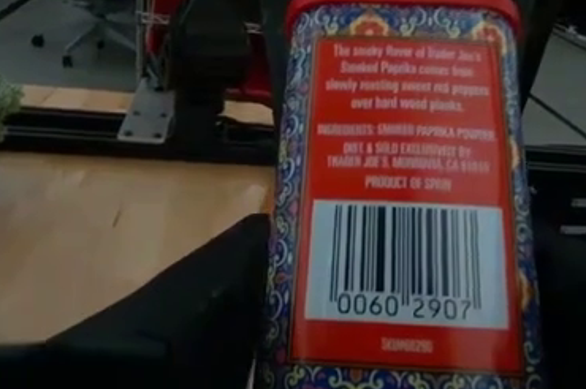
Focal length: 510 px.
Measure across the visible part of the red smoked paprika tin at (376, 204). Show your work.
Physical span: about 4.3 cm
Edge pixels: (276, 204), (528, 204)
Span in the image = 528 - 276 = 252 px
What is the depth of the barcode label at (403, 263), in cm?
8.1
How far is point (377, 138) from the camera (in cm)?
8.8
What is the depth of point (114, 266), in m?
0.408
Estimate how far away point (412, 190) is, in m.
0.085
